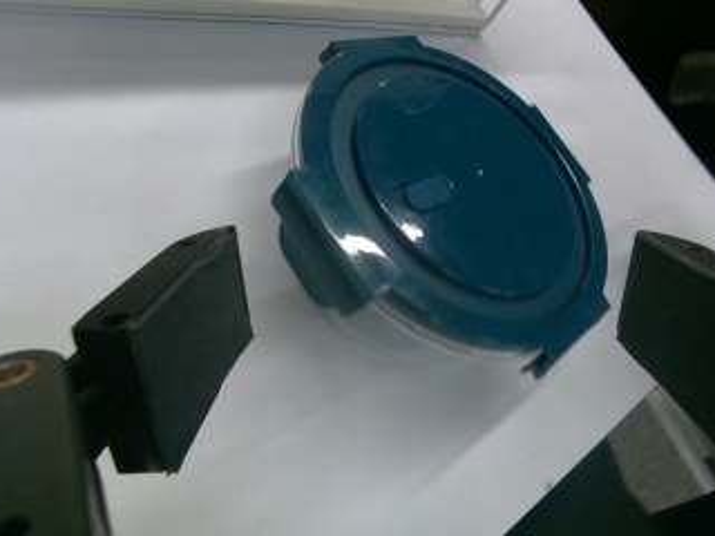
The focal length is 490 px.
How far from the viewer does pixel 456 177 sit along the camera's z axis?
0.187m

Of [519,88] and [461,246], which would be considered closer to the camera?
[461,246]

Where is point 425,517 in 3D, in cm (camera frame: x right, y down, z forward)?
(2.8, 10.1, 19.4)

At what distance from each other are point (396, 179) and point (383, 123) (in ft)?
0.085

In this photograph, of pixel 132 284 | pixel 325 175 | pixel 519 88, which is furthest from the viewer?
pixel 519 88

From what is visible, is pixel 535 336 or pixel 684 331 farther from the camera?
pixel 535 336

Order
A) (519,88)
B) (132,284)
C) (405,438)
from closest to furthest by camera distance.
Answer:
(132,284) → (405,438) → (519,88)

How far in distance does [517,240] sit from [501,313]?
3.5cm

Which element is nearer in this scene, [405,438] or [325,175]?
[325,175]

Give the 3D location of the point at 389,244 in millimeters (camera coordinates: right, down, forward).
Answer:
(11, -8, 163)

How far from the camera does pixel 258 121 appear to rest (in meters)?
0.252

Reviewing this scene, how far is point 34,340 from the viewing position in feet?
0.558

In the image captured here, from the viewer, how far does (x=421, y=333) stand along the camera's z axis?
16.0 cm

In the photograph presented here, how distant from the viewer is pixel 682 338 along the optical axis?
84 mm

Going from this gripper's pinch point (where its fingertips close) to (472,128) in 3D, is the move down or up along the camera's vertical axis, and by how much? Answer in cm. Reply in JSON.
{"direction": "up", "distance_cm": 5.6}

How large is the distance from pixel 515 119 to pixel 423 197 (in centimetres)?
8.6

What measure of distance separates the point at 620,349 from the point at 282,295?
0.217 meters

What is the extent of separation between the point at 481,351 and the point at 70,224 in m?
0.159

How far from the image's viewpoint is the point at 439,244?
16.7 cm

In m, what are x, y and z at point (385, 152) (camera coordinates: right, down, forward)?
(0.011, -0.042, 0.177)

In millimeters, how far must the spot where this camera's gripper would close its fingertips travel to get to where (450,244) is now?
65

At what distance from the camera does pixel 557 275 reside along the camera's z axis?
0.188 meters

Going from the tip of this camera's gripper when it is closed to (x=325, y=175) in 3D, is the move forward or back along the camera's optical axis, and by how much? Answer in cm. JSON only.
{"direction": "forward", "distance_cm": 5.6}

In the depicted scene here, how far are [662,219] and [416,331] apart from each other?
0.338 meters

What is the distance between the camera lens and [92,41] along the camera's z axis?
23.3cm

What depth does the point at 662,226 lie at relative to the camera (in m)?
0.385

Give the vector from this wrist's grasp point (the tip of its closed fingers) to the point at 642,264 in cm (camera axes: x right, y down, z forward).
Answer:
(4.2, 0.4, -1.4)
